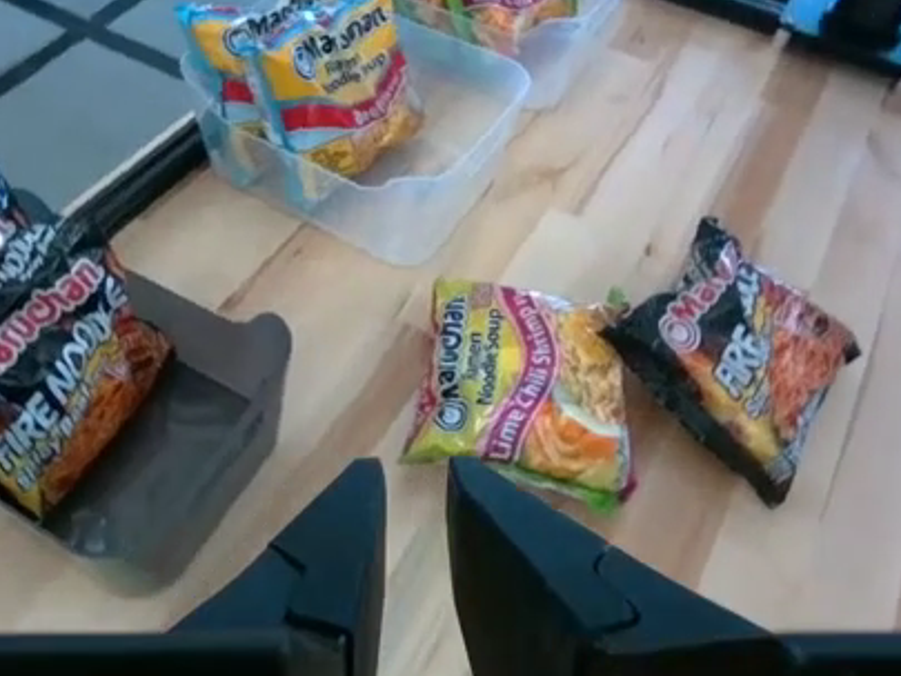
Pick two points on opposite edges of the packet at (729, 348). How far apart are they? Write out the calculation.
Real size ≈ 10.0 cm
Endpoints: (665, 292), (813, 421)
Size in the image = √((813 - 665)² + (421 - 292)²) = 196 px
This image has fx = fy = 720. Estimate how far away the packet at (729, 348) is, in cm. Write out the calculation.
Depth = focal length × real size / size in the image = 720 × 10.0 / 196 = 36.7 cm
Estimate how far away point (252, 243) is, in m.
0.48
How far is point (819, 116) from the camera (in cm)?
57.2
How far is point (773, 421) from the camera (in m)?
0.37
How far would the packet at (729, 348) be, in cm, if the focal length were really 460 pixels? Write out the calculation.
Depth = focal length × real size / size in the image = 460 × 10.0 / 196 = 23.5 cm
